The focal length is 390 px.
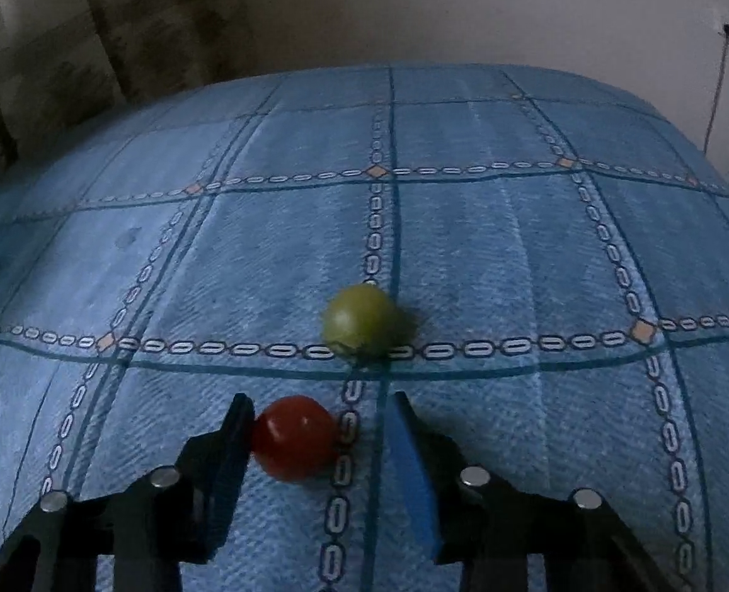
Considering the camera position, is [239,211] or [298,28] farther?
[298,28]

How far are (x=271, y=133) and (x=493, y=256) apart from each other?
207mm

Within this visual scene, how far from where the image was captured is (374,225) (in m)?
0.202

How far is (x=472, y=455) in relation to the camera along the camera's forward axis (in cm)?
12.0

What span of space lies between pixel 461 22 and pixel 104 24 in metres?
0.871

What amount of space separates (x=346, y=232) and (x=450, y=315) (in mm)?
73

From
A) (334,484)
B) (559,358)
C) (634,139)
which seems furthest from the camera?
(634,139)

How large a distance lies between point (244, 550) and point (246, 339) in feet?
0.286

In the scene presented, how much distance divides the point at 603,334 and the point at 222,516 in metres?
0.156

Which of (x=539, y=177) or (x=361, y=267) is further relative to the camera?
(x=539, y=177)

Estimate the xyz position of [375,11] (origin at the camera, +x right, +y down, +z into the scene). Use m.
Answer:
(0.054, -0.781, 0.854)

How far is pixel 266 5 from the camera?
33.33 inches

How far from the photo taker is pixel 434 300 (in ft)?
0.546

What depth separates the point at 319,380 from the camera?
144mm

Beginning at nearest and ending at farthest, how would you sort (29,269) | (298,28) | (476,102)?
(29,269)
(476,102)
(298,28)

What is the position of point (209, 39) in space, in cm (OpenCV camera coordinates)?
(-41.5, -73.3, 85.6)

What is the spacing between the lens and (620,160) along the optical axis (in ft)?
0.738

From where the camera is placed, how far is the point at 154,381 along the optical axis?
0.480ft

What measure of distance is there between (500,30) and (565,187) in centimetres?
96.3

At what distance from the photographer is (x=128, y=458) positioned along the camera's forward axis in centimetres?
12.3

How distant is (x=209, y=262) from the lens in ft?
0.634

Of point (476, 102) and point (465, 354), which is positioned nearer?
point (465, 354)

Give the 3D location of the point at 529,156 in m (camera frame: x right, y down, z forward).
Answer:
(0.113, -0.093, 0.232)
